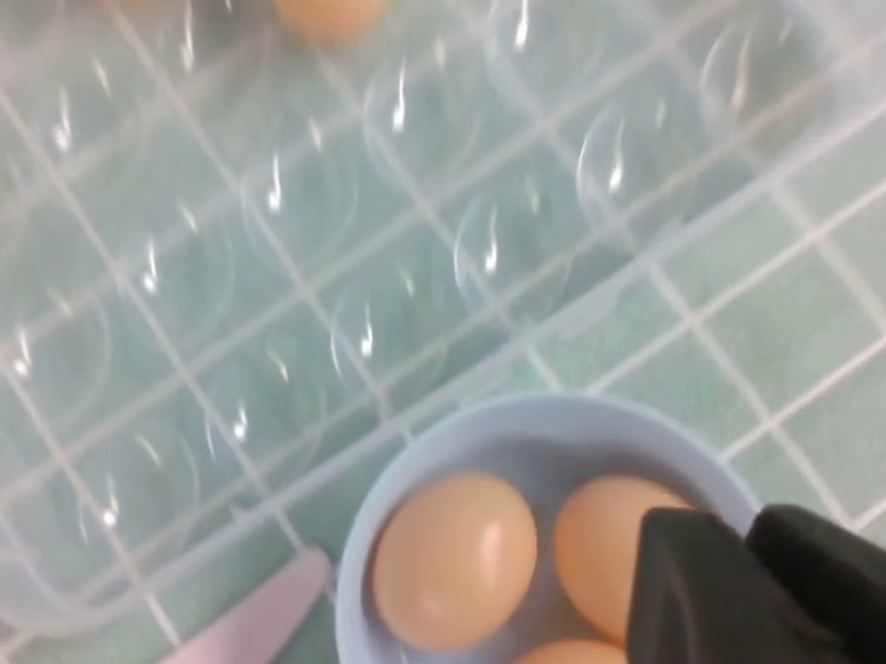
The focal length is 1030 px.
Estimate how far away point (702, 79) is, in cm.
34.1
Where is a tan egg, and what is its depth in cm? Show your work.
Position in the image: (455, 554)
Edge pixels: (454, 475), (454, 649)
Span in pixels = 649 - 475 = 174 px
Actual span ≈ 4.8 cm
Distance from the camera = focal length × actual span / span in pixels = 1030 × 4.8 / 174 = 28.4 cm
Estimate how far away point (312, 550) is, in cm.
32.4
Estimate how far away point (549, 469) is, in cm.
31.4
